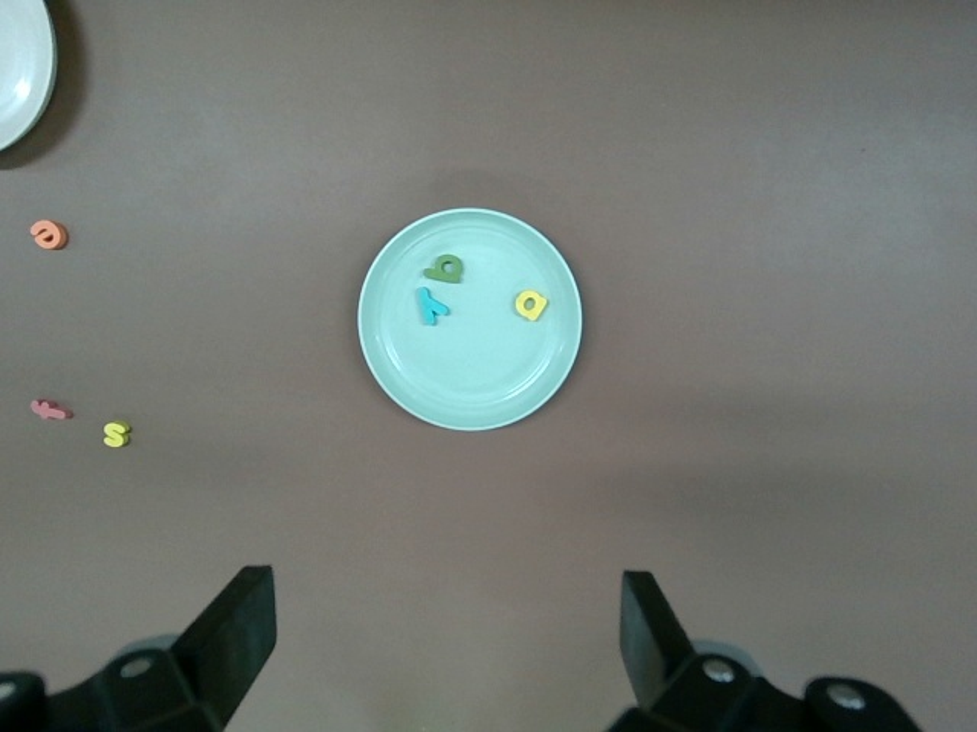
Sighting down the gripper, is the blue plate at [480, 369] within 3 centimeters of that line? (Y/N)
Y
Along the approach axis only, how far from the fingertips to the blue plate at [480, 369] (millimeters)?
Around 394 millimeters to go.
